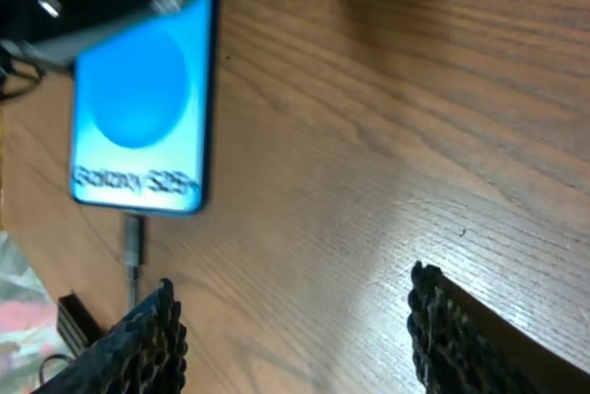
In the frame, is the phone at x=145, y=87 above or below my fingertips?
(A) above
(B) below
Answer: (A) above
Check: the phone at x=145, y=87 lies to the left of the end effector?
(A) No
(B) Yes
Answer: (B) Yes
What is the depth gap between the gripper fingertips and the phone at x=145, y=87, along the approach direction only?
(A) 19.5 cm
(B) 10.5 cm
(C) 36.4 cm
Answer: (B) 10.5 cm
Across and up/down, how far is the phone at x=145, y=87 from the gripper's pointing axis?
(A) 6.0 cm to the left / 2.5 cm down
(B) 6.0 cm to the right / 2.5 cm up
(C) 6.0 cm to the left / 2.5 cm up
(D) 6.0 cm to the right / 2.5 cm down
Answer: (C) 6.0 cm to the left / 2.5 cm up
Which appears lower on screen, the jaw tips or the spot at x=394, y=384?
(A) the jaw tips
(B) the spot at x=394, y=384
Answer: (B) the spot at x=394, y=384
